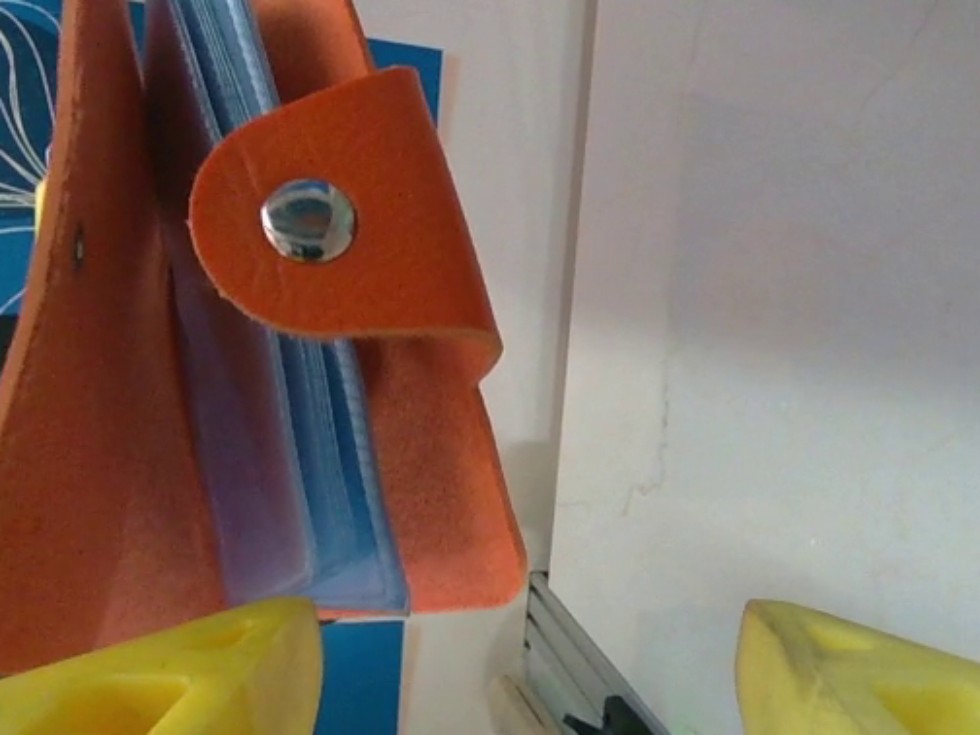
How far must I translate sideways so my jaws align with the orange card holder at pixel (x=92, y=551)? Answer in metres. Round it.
0.06 metres to the left.
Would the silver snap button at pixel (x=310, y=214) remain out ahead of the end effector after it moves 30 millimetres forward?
No.
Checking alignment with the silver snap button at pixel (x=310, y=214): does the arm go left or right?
Left.
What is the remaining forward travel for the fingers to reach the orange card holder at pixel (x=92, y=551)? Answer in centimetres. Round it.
1 centimetre.
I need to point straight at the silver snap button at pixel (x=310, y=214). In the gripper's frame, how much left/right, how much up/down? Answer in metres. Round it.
The gripper should go 0.02 metres to the left and 0.05 metres up.
